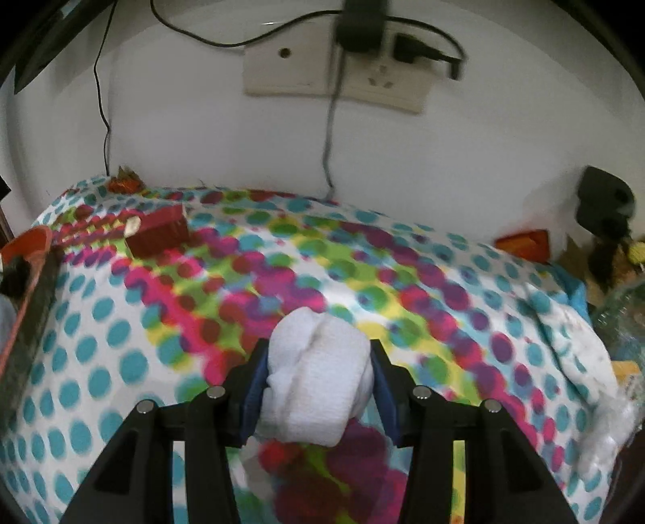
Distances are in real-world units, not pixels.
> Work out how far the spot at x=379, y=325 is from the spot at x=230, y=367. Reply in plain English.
They're about 10 cm apart.
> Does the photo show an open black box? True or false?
false
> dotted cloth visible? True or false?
true
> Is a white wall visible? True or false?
true
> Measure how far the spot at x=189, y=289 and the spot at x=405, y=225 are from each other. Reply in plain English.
They're about 22 cm apart.
